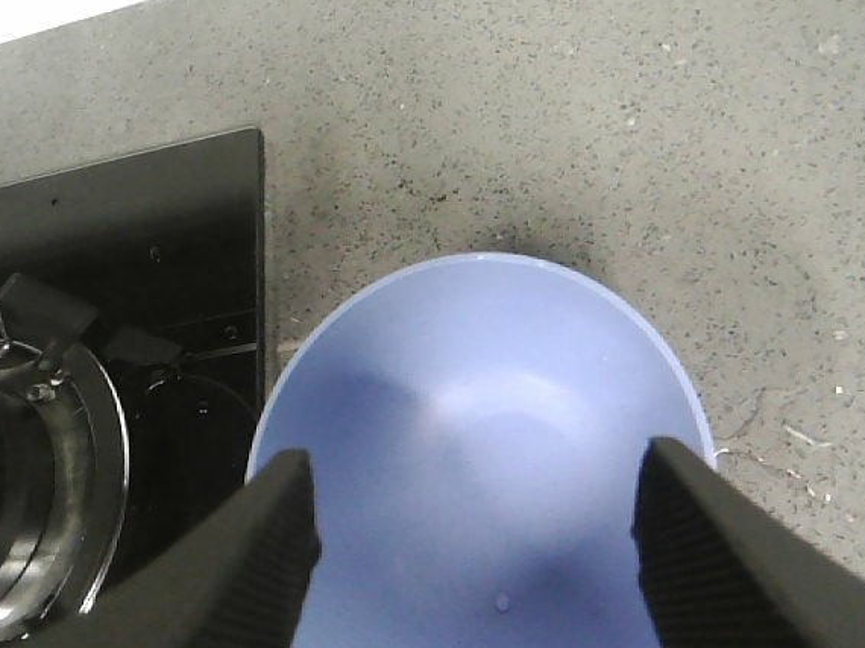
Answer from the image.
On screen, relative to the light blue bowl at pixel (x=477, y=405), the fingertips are lower.
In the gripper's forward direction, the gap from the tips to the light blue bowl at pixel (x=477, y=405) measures 170 millimeters.
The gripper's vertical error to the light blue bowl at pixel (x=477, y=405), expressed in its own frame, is 78 millimeters down.
